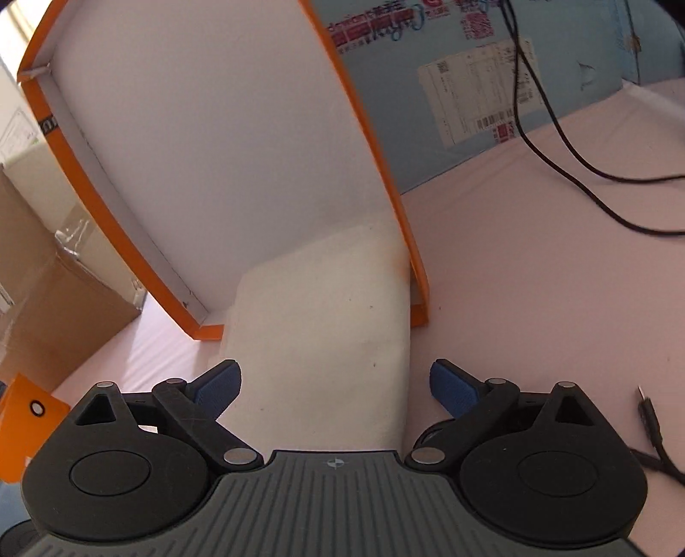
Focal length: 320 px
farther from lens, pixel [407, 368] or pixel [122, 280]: Pixel [122, 280]
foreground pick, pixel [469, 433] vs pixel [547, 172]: Pixel [469, 433]
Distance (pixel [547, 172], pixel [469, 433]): 0.239 m
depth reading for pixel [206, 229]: 0.208 m
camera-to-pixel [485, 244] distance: 0.197 m
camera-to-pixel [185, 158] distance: 0.176 m
